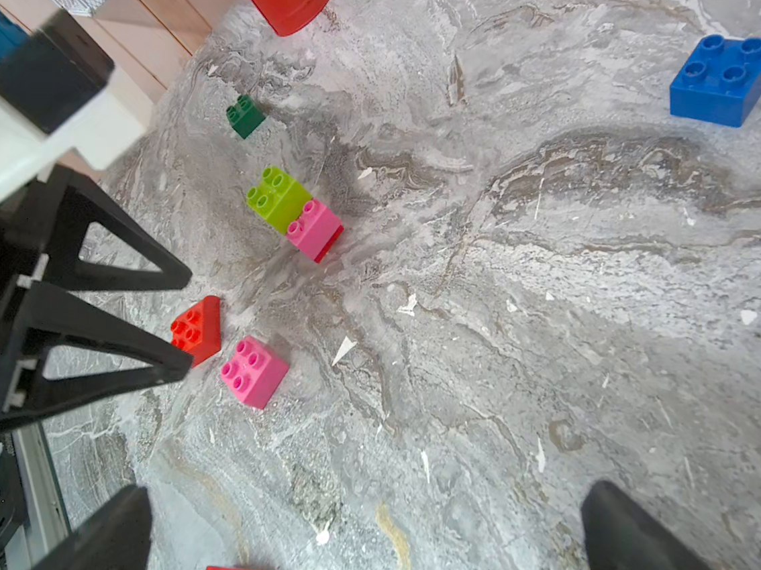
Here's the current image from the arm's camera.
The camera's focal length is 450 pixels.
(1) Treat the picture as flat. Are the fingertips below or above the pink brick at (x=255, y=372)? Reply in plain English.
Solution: In the picture, the fingertips are below the pink brick at (x=255, y=372).
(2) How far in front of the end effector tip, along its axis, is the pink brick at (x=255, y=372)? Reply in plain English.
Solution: About 0.166 m.
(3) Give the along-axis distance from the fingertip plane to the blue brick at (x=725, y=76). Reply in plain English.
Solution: About 0.165 m along the axis.
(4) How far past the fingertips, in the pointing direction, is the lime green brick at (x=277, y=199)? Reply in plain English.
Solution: About 0.219 m, forward only.
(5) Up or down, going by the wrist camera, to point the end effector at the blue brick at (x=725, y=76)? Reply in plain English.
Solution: Up, in the camera frame.
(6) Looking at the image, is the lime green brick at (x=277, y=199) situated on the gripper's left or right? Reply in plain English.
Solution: I'd say left.
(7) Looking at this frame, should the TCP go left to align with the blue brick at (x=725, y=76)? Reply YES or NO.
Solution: NO.
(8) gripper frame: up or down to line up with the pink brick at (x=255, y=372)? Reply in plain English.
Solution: Go down.
